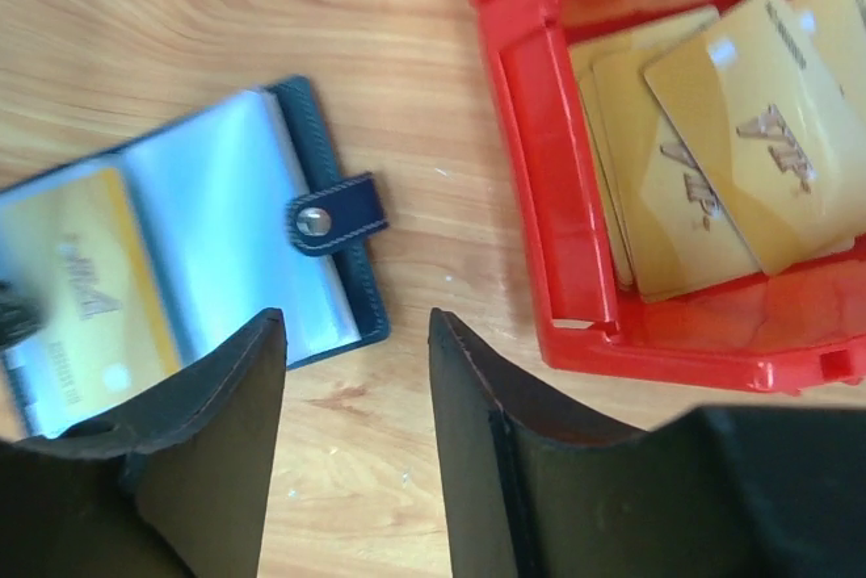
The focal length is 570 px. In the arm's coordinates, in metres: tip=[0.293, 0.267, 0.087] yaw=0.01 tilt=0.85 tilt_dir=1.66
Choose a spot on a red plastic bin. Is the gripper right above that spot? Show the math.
Red plastic bin: at (698, 342)
Where the gripper would land: (358, 302)
Offset right in the image: about 0.099 m
Offset up in the image: about -0.006 m
Image right, in the arm's axes = (cos(yaw), sin(yaw)) = (cos(0.01), sin(0.01)) = (1.000, 0.010)
Image up, in the arm's axes = (-sin(yaw), cos(yaw)) = (-0.010, 1.000)
Move = offset right * image right + offset up * image up = 0.099 * (1.000, 0.010) + (-0.006) * (-0.010, 1.000) = (0.099, -0.005) m
Target = tip + move = (0.293, 0.267) + (0.099, -0.005) = (0.392, 0.262) m
Distance to move = sqrt(0.099^2 + (-0.005)^2) = 0.099 m
Lined up (within 0.02 m)? 0.099 >= 0.02, so no
